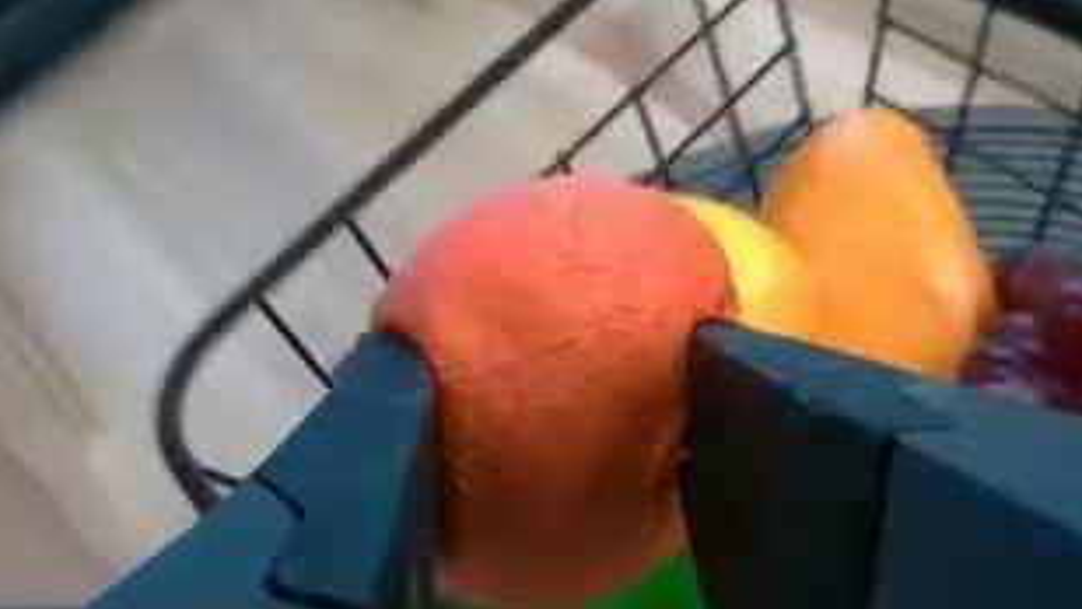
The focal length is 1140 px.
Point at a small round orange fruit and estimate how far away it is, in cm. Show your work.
Position in the image: (551, 295)
Edges: (524, 187), (622, 585)
Size in pixels = √((622 - 524)² + (585 - 187)²) = 410 px
Actual size ≈ 3.7 cm
Depth = focal length × actual size / size in pixels = 1140 × 3.7 / 410 = 10.3 cm
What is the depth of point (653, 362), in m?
0.10
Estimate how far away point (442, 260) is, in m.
0.10
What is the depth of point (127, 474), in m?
0.38
